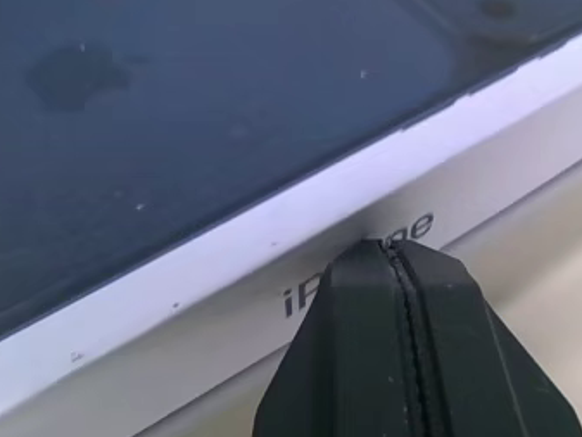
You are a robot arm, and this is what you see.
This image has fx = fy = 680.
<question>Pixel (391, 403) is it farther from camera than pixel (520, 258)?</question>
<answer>nope</answer>
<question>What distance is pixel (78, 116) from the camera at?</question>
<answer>approximately 9.8 centimetres</answer>
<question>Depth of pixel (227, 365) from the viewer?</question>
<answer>approximately 10.0 centimetres</answer>
